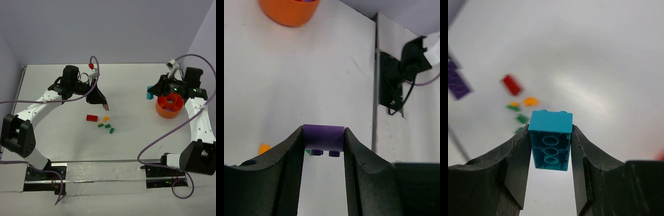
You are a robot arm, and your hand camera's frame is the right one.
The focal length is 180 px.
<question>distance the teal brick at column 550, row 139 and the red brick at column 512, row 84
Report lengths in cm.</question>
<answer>41.6</answer>
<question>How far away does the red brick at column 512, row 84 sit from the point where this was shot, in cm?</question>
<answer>52.5</answer>
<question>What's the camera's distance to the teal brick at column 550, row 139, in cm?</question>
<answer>13.9</answer>
